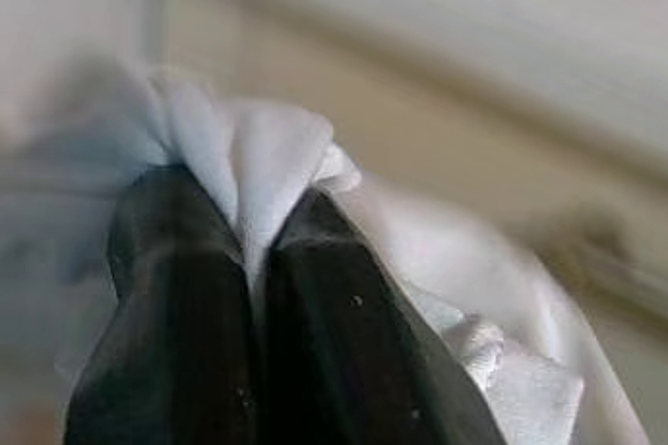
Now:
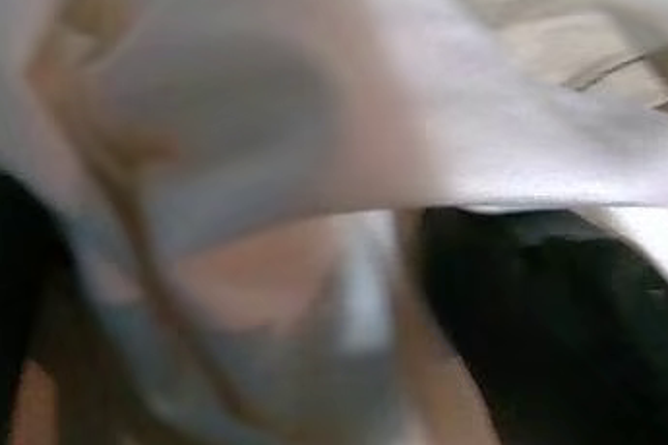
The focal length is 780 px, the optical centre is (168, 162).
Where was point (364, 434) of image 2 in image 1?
out of view
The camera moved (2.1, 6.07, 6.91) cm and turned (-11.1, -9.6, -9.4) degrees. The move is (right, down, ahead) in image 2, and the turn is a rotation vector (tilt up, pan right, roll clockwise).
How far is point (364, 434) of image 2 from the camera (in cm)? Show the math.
Match in image 1: out of view, so can't triangulate
Estimated depth: about 8.5 cm
